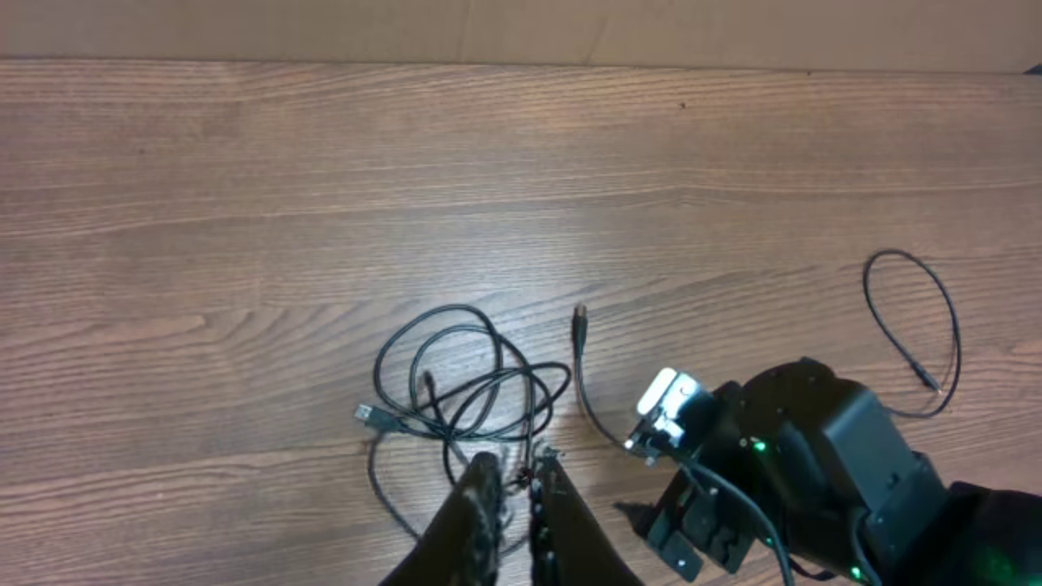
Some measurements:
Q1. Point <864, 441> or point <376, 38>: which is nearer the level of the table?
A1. point <376, 38>

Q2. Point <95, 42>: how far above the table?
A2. 1.9 cm

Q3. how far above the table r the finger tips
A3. 40.2 cm

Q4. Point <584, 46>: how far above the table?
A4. 2.9 cm

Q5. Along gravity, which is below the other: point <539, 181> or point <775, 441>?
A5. point <539, 181>

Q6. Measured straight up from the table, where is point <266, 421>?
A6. 0.0 cm

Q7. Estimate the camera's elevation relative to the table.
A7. 50.1 cm

